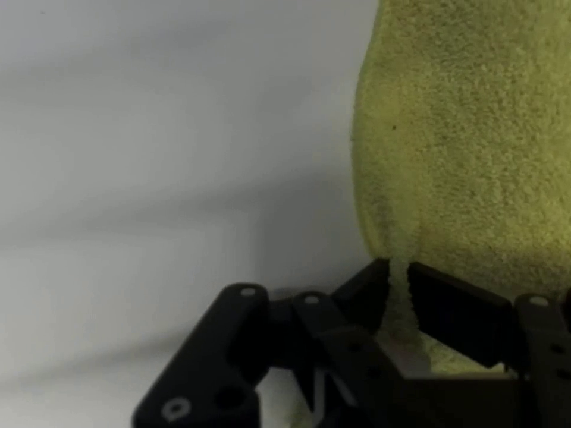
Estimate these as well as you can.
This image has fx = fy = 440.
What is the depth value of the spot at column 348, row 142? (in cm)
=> Roughly 15.7 cm.
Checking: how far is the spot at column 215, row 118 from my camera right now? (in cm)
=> Roughly 15.9 cm.
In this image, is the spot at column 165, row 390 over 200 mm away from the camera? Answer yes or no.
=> No.
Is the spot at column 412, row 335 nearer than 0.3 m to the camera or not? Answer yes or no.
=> Yes.
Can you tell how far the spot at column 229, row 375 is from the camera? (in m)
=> Roughly 0.094 m.
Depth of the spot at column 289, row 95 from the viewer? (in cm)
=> Roughly 15.7 cm.
